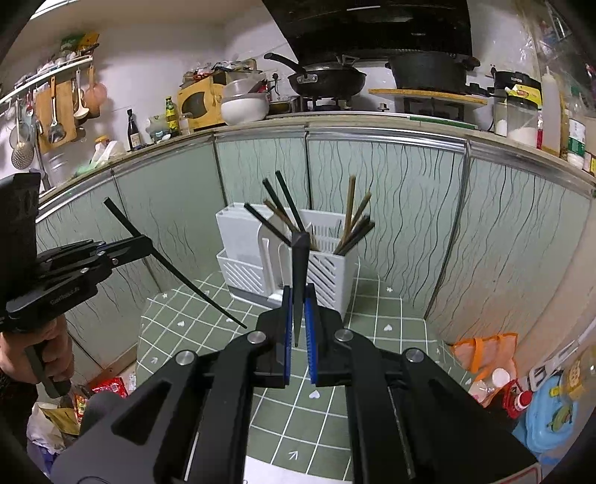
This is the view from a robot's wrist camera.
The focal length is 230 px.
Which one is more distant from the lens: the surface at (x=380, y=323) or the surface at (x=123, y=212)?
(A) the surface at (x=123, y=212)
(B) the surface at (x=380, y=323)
A
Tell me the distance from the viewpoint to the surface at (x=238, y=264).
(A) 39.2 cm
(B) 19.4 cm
A
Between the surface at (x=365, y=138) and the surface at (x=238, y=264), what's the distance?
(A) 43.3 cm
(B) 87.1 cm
A
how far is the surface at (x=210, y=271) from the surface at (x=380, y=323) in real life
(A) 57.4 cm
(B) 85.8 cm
B
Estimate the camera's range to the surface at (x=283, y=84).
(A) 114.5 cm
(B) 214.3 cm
A
